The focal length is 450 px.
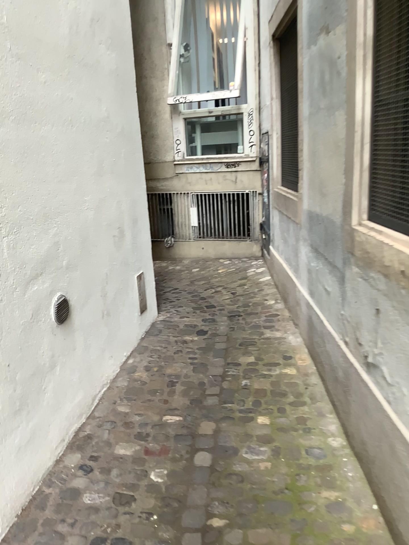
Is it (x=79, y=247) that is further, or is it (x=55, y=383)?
(x=79, y=247)

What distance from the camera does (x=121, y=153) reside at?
10.0ft

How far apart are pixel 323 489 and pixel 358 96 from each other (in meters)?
1.66

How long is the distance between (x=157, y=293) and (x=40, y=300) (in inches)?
92.1

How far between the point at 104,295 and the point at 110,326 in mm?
215

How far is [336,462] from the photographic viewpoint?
206 centimetres

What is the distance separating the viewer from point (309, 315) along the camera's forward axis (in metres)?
2.92

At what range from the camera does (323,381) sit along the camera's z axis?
2.61 m

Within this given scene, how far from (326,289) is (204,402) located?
94 centimetres

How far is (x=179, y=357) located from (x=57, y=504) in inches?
51.3

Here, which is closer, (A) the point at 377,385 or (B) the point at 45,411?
(A) the point at 377,385

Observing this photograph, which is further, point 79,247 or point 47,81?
point 79,247

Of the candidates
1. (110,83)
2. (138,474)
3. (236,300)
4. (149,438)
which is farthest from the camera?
(236,300)

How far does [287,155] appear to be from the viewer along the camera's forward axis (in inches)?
149

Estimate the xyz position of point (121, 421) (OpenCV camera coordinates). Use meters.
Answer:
(-0.44, 0.84, 2.45)

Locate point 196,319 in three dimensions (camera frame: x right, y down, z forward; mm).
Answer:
(-62, 433, 3711)

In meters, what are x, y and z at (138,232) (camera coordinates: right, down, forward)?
(-0.48, -0.26, 3.37)

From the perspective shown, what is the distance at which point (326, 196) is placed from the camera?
7.88 ft

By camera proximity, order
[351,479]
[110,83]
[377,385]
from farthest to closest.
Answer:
[110,83]
[351,479]
[377,385]

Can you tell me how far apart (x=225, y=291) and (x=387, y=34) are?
2.86m

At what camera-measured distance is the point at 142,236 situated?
3.48m

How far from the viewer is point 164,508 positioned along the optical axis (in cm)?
190

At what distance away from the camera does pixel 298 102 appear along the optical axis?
9.52ft
